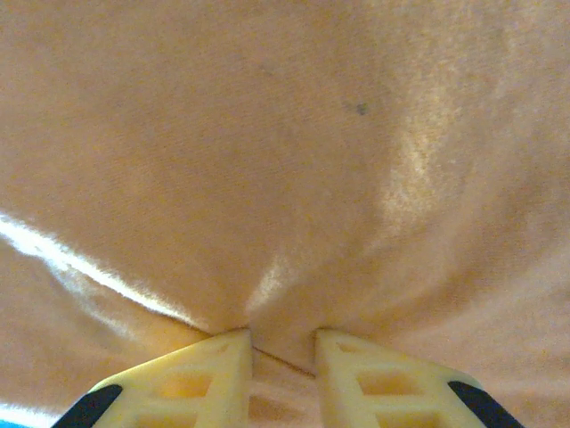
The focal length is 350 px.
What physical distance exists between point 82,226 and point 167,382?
0.120 ft

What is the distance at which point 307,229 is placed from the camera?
2.92 inches

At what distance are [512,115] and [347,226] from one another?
1.42 inches

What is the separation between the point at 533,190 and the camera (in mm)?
69

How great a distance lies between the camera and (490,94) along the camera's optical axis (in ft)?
0.20

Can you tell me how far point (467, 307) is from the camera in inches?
3.26

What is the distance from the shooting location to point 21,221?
73 millimetres

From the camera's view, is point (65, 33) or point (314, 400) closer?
point (65, 33)

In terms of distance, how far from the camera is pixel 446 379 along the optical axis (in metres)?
0.06

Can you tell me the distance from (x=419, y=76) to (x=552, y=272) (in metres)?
0.05

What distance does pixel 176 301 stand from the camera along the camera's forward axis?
0.08 m

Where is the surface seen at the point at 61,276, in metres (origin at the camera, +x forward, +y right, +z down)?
(0.081, -0.051, 0.014)

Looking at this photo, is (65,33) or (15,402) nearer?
(65,33)

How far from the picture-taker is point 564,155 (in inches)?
2.54

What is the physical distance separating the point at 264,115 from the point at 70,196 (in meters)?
0.04

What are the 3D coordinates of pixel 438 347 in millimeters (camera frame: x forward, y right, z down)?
(91, 42, 35)

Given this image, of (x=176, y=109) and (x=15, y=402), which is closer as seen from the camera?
(x=176, y=109)

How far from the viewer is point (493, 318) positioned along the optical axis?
8.4 centimetres

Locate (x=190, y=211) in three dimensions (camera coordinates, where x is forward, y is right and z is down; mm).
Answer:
(74, -19, -1)

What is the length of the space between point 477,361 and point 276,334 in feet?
0.18

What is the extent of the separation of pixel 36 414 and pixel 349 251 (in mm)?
99
